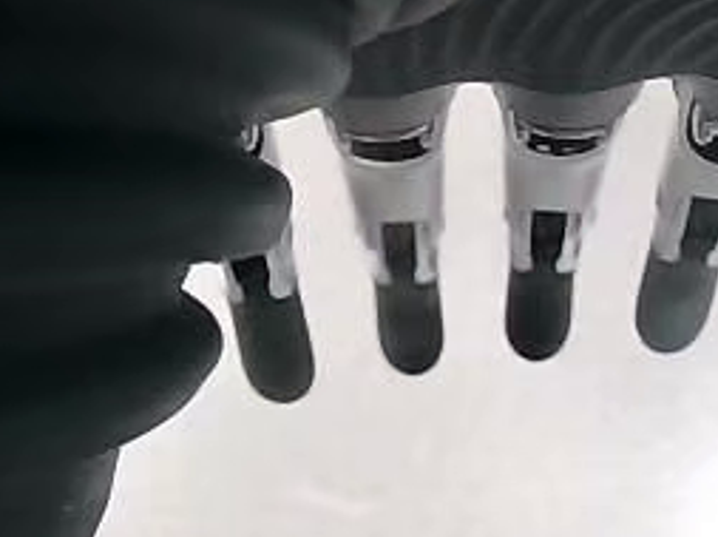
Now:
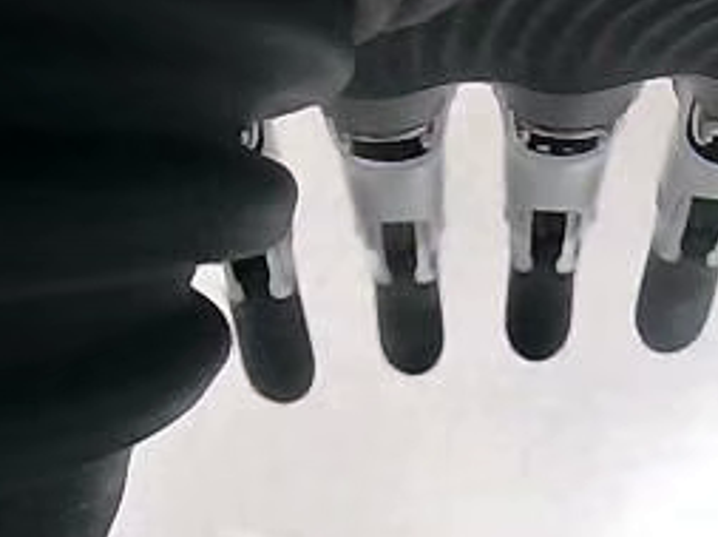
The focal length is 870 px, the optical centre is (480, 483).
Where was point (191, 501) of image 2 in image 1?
[272, 458]
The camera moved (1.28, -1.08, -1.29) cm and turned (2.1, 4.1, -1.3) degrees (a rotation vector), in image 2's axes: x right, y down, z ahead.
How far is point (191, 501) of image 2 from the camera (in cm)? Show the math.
In image 1: (272, 458)
Lens distortion: small
Corrected for the turn = (272, 458) rotated by (-2.1, -4.1, 1.3) degrees = (205, 484)
Shift in y = 484 - 501 = -17 px
Pixels from centre = 484 - 483 = 1 px
Depth = (focal length * move down - pixels from centre * move ahead) / shift = (870 * (-1.08) - 1 * (-1.29)) / (-17) = (-939.6 - (-1.29)) / (-17) = -938.31 / (-17) = 55.2 cm
